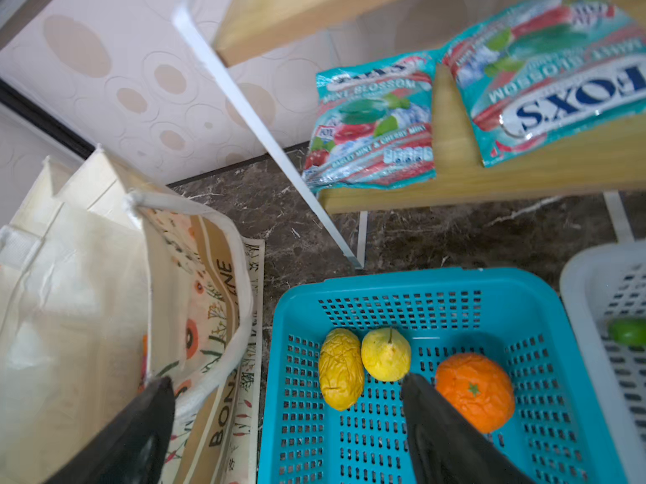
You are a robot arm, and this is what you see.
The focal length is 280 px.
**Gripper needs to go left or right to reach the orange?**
right

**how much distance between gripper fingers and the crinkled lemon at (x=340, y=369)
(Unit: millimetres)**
258 millimeters

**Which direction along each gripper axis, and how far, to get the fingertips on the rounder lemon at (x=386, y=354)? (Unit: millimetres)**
right: 108 millimeters, down: 158 millimeters, forward: 149 millimeters

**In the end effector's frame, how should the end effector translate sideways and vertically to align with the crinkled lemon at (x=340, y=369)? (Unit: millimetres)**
right: 63 millimeters, down: 193 millimeters

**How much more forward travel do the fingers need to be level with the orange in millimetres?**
106 millimeters

